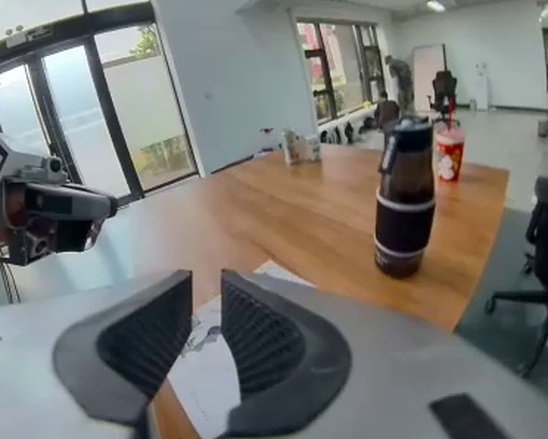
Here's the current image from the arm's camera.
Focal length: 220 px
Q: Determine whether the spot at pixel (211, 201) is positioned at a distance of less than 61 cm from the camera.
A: no
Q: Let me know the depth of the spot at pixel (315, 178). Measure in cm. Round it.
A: 80 cm
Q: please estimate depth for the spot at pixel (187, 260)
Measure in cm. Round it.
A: 51 cm
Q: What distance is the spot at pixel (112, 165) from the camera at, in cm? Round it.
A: 242 cm
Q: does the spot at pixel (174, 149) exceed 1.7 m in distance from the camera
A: yes
